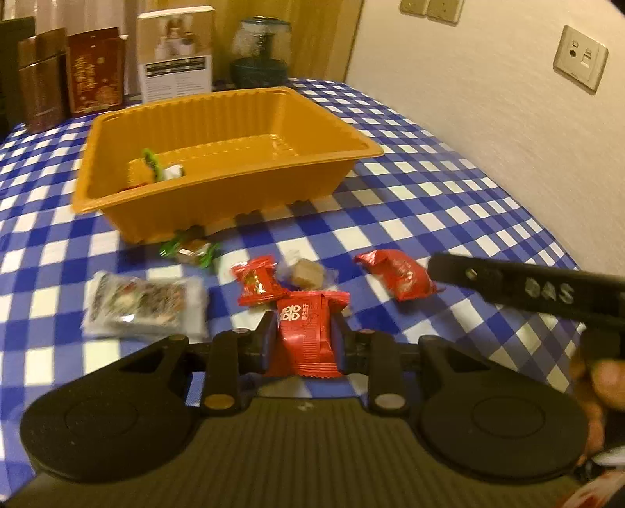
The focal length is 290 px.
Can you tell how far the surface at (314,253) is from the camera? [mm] 246 millimetres.
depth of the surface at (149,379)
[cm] 6.3 centimetres.
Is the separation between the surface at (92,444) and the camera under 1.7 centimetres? No.
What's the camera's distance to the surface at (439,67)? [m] 0.467 metres.
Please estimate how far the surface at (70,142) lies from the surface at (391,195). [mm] 483 millimetres.
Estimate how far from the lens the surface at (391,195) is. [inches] 13.1 inches.
